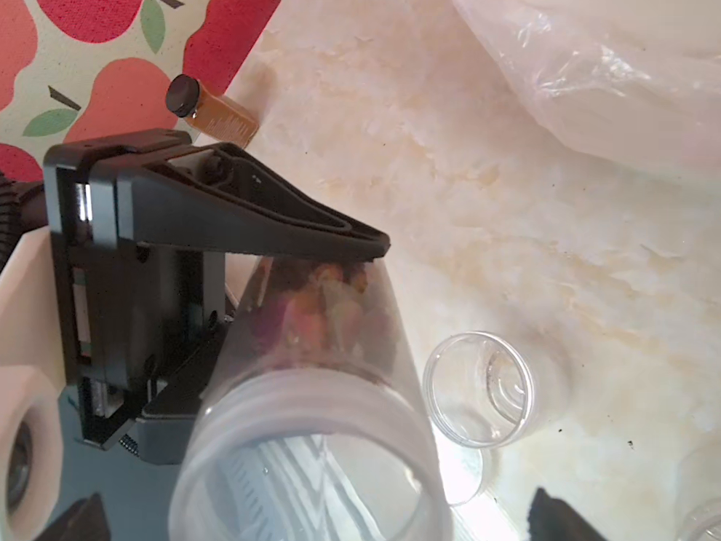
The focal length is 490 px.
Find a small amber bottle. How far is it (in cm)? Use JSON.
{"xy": [215, 116], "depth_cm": 56.7}
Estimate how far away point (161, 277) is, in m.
0.169
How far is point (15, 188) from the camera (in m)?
0.182
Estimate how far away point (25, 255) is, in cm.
14.2
